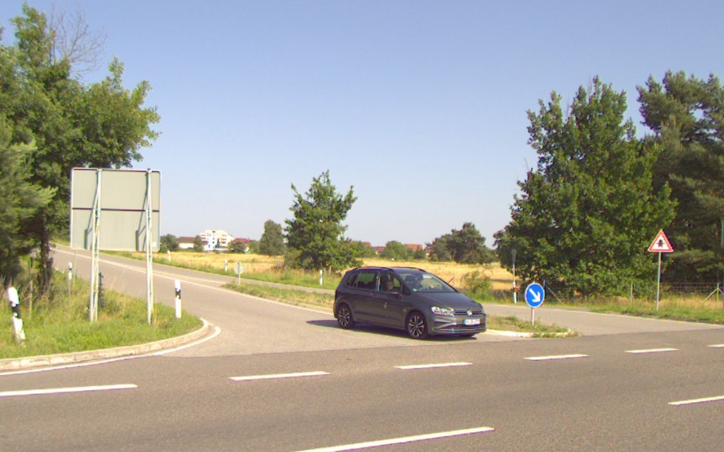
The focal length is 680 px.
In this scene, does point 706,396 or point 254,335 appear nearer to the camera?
point 706,396

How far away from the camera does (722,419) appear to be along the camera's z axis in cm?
748

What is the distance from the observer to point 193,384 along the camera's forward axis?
8.44m

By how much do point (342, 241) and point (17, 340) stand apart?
1485 inches

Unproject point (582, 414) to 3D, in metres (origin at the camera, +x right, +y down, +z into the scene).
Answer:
(2.29, 1.92, 7.40)

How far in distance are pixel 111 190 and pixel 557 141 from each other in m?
28.6

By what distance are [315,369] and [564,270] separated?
94.6 ft

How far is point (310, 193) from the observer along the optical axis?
153ft

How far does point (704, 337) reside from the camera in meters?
16.9

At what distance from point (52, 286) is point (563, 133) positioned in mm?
26143

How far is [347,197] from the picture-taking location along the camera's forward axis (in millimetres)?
46890

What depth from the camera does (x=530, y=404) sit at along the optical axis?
777 centimetres

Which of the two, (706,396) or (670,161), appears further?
(670,161)

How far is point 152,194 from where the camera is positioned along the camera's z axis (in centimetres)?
1503

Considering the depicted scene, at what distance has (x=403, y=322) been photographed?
15.8 metres

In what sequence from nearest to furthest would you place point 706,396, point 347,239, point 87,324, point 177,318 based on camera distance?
1. point 706,396
2. point 87,324
3. point 177,318
4. point 347,239

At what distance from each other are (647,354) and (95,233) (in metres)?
11.5

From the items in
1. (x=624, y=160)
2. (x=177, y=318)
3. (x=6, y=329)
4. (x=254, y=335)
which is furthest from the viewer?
(x=624, y=160)

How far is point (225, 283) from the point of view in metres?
32.6

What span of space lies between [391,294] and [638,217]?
78.3ft

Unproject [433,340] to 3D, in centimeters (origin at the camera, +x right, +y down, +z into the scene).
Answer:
(148, 233, 1461)

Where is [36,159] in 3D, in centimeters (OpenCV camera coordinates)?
(-836, -166, 1682)

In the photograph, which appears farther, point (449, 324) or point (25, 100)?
point (25, 100)
